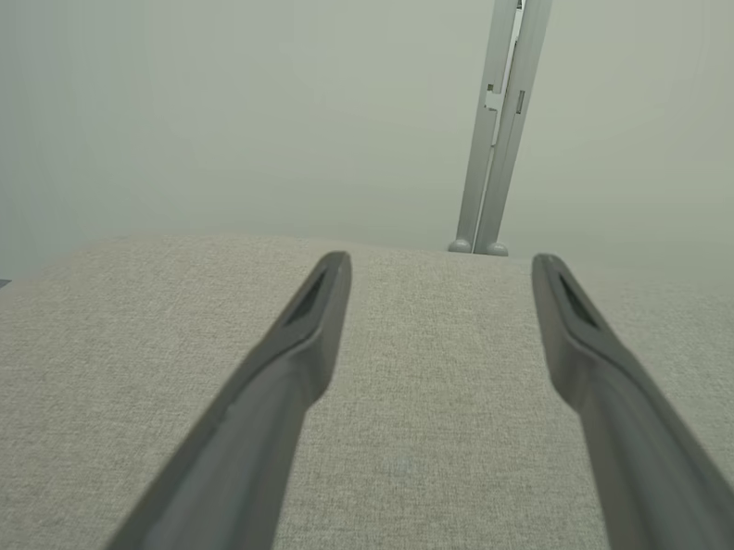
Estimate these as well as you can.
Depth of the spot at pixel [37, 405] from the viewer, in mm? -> about 279 millimeters
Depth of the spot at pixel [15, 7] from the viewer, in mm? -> about 659 millimeters
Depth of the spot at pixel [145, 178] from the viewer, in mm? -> about 776 millimeters
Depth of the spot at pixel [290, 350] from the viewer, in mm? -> about 80 millimeters
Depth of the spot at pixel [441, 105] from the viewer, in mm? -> about 667 millimeters
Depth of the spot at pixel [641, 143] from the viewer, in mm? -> about 657 millimeters
